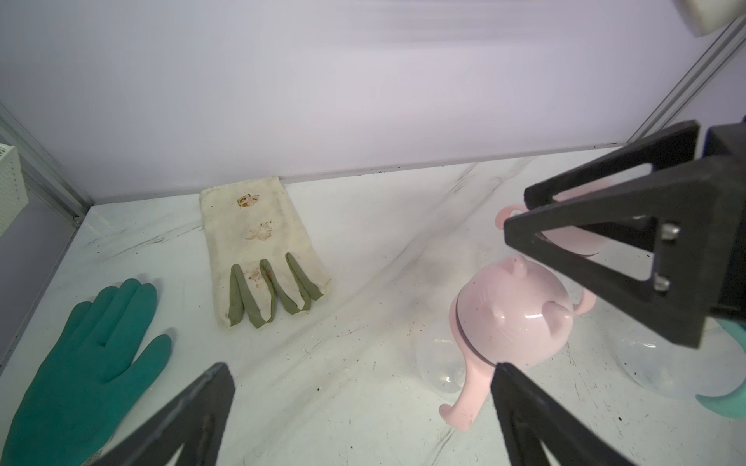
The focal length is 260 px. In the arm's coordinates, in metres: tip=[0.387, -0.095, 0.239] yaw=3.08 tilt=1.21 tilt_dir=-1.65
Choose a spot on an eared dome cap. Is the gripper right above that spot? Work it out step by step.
Eared dome cap: pixel (513, 315)
Where the gripper would land: (357, 445)
Gap right in the picture ≈ 0.092 m
Gap up in the picture ≈ 0.045 m
Picture right, in the arm's axes = (cos(yaw), sin(yaw)) = (cos(3.08), sin(3.08)) = (-0.998, 0.062)
Picture up, in the arm's axes = (-sin(yaw), cos(yaw)) = (-0.062, -0.998)
Move = gap right × picture right + gap up × picture up = 0.092 × (-0.998, 0.062) + 0.045 × (-0.062, -0.998) = (-0.095, -0.039) m
New position = tip + move = (0.387, -0.095) + (-0.095, -0.039) = (0.292, -0.134) m
Length of the move = √((-0.095)² + (-0.039)²) = 0.103 m
Lined up (within 0.02 m)? 0.103 ≥ 0.02, so no
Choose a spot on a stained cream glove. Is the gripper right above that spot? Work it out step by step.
Stained cream glove: pixel (258, 249)
Where the gripper would land: (357, 445)
Gap right in the picture ≈ -0.147 m
Gap up in the picture ≈ 0.208 m
Picture right, in the arm's axes = (cos(yaw), sin(yaw)) = (cos(3.08), sin(3.08)) = (-0.998, 0.062)
Picture up, in the arm's axes = (-sin(yaw), cos(yaw)) = (-0.062, -0.998)
Move = gap right × picture right + gap up × picture up = -0.147 × (-0.998, 0.062) + 0.208 × (-0.062, -0.998) = (0.134, -0.217) m
New position = tip + move = (0.387, -0.095) + (0.134, -0.217) = (0.521, -0.312) m
Length of the move = √(0.134² + (-0.217)²) = 0.255 m
Lined up (within 0.02 m)? 0.255 ≥ 0.02, so no
